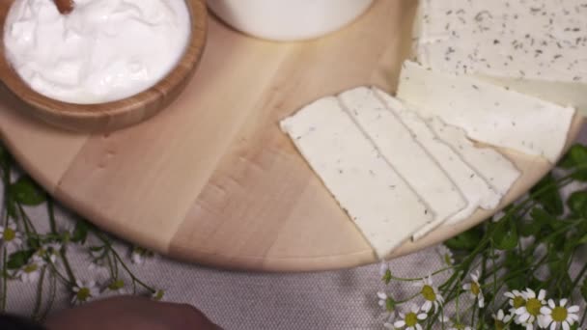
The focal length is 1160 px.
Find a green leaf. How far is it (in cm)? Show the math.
Position in the image: (548, 195)
Edge pixels: (542, 178), (557, 214)
Size in the image = √((557 − 542)² + (214 − 178)²) = 39 px
Actual size ≈ 2.5 cm
Depth = focal length × actual size ÷ size in the image = 1160 × 2.5 ÷ 39 = 74.4 cm
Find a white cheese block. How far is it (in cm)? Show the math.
Position in the image: (489, 111)
Edge pixels: (400, 80), (566, 138)
Size in the image = √((566 − 400)² + (138 − 80)²) = 176 px
Actual size ≈ 10.3 cm
Depth = focal length × actual size ÷ size in the image = 1160 × 10.3 ÷ 176 = 67.9 cm
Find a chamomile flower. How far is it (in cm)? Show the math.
Position in the image: (475, 289)
Edge pixels: (471, 274), (481, 307)
Size in the image = √((481 − 471)² + (307 − 274)²) = 34 px
Actual size ≈ 1.9 cm
Depth = focal length × actual size ÷ size in the image = 1160 × 1.9 ÷ 34 = 64.8 cm
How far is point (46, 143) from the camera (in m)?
0.684
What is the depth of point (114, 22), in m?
0.656
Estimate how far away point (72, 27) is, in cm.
65.3
